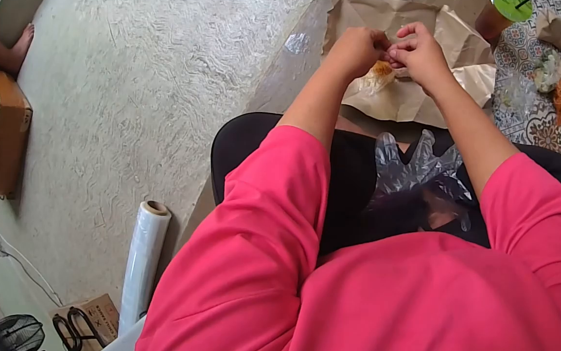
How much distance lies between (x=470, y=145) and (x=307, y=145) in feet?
0.66

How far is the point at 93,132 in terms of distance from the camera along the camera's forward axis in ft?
2.44

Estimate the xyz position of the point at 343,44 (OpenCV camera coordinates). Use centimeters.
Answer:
(7.9, -17.0, 35.8)

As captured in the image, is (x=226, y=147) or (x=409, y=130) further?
(x=409, y=130)

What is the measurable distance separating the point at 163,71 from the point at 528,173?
2.497ft

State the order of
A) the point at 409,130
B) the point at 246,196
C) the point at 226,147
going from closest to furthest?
the point at 246,196 < the point at 226,147 < the point at 409,130

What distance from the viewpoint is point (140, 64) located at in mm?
692

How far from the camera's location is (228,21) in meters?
0.64

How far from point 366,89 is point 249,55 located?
0.28m

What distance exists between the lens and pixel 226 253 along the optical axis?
243 millimetres

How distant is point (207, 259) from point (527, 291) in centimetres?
26.6

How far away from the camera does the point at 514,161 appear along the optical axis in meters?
0.27

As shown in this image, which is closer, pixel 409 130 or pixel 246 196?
pixel 246 196

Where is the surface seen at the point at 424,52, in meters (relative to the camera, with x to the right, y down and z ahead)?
(0.188, -0.162, 0.340)

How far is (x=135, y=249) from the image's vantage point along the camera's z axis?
645mm

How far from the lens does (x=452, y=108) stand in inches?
12.58

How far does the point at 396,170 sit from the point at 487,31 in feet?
1.26

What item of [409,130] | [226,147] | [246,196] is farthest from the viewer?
[409,130]

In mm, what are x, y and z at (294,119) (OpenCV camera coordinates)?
(16, -65, 344)

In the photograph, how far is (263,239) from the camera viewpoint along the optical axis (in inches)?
10.72

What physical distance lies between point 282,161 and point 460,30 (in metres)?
0.44

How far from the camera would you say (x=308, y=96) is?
1.146 feet
